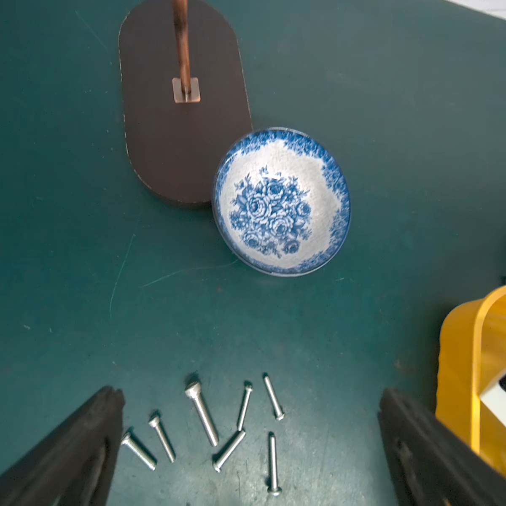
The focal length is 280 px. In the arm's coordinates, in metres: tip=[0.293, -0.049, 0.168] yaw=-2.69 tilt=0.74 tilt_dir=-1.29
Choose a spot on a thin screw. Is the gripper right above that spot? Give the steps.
Thin screw: at (269, 385)
Going straight down, the gripper lands at: (224, 356)
Offset right in the picture ≈ 0.040 m
Offset up in the picture ≈ -0.023 m
Picture right, in the arm's axes = (cos(yaw), sin(yaw)) = (cos(-2.69), sin(-2.69)) = (-0.900, -0.436)
Picture up, in the arm's axes = (-sin(yaw), cos(yaw)) = (0.436, -0.900)
Move = offset right × picture right + offset up × picture up = 0.040 × (-0.900, -0.436) + (-0.023) × (0.436, -0.900) = (-0.046, 0.003) m
Goal = tip + move = (0.293, -0.049) + (-0.046, 0.003) = (0.247, -0.046) m
Length of the move = √((-0.046)² + 0.003²) = 0.046 m
Lined up (within 0.02 m)? 0.046 ≥ 0.02, so no
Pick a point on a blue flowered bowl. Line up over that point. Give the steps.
Blue flowered bowl: at (280, 206)
Going straight down, the gripper lands at: (224, 356)
Offset right in the picture ≈ 0.050 m
Offset up in the picture ≈ 0.128 m
Picture right, in the arm's axes = (cos(yaw), sin(yaw)) = (cos(-2.69), sin(-2.69)) = (-0.900, -0.436)
Picture up, in the arm's axes = (-sin(yaw), cos(yaw)) = (0.436, -0.900)
Move = offset right × picture right + offset up × picture up = 0.050 × (-0.900, -0.436) + 0.128 × (0.436, -0.900) = (0.011, -0.137) m
Goal = tip + move = (0.293, -0.049) + (0.011, -0.137) = (0.304, -0.186) m
Length of the move = √(0.011² + (-0.137)²) = 0.137 m
Lined up to begin with (within 0.02 m)? 0.137 ≥ 0.02, so no
